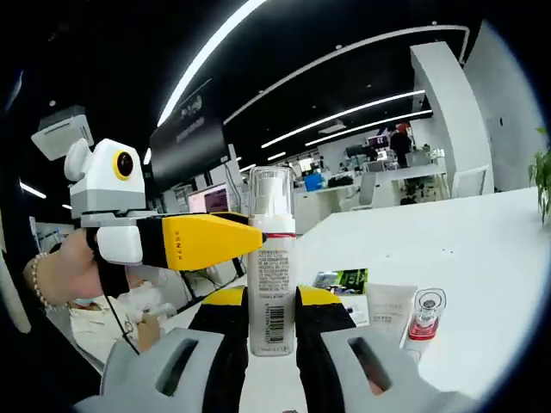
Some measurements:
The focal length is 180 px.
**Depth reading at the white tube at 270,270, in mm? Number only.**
96

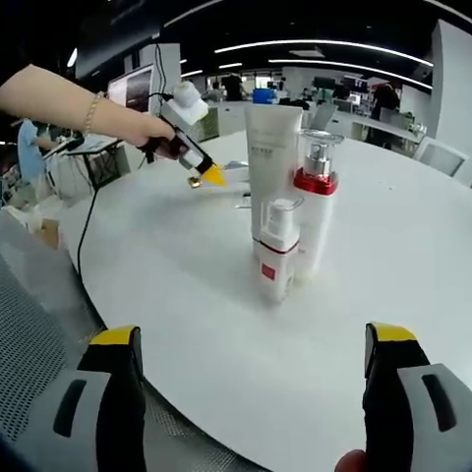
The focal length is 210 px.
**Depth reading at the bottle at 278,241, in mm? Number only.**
165

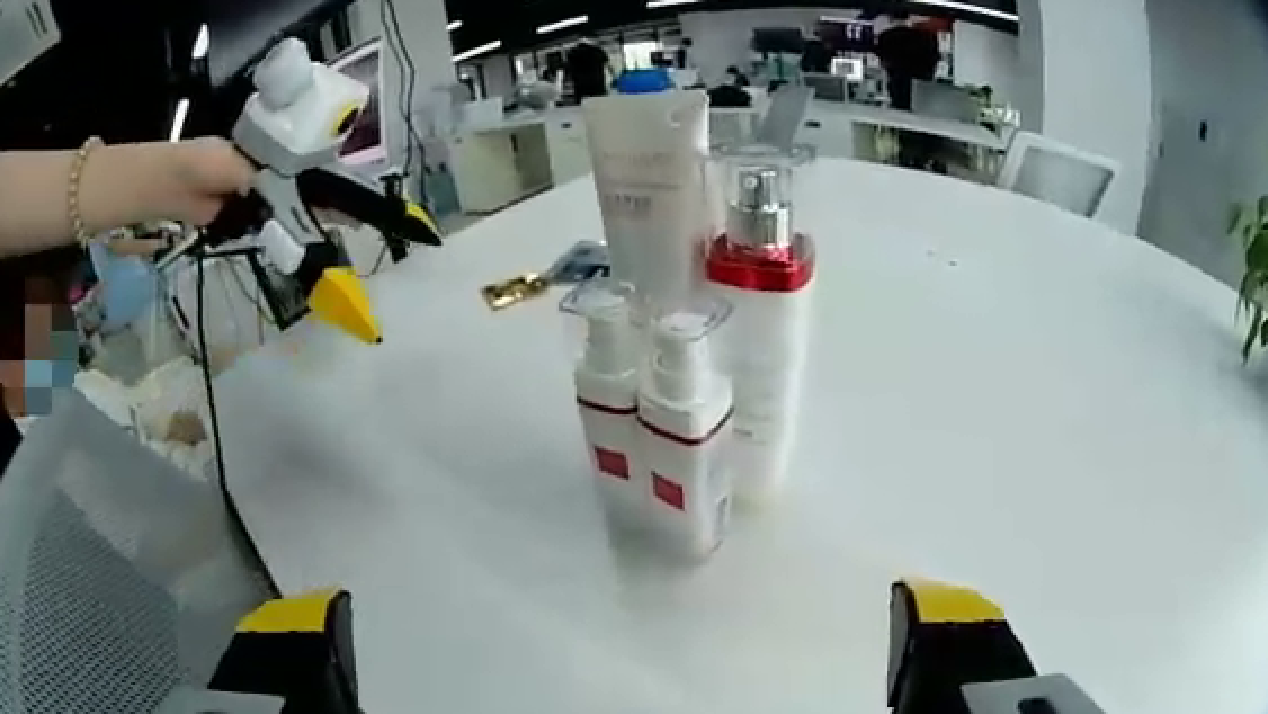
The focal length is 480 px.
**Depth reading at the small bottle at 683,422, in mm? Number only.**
155

